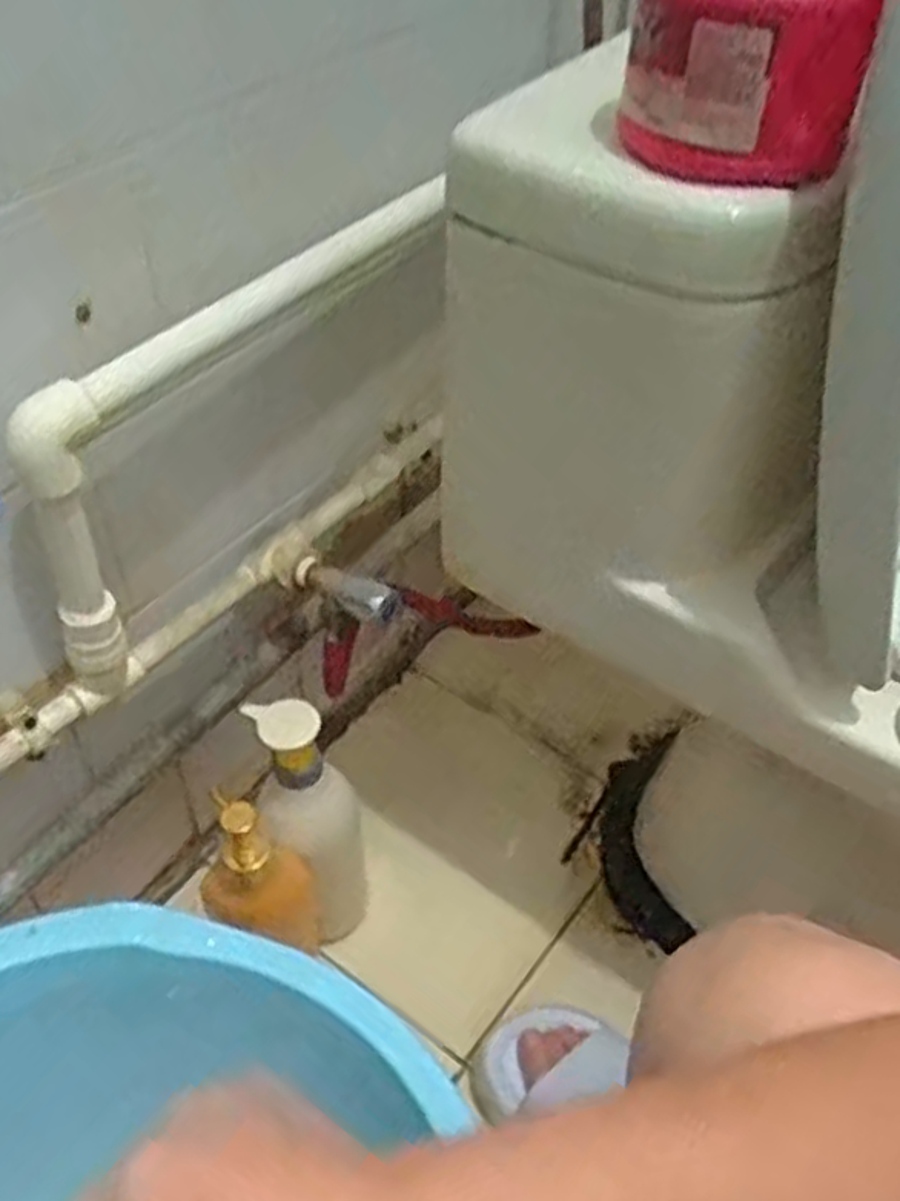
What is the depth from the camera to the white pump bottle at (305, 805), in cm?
78.0
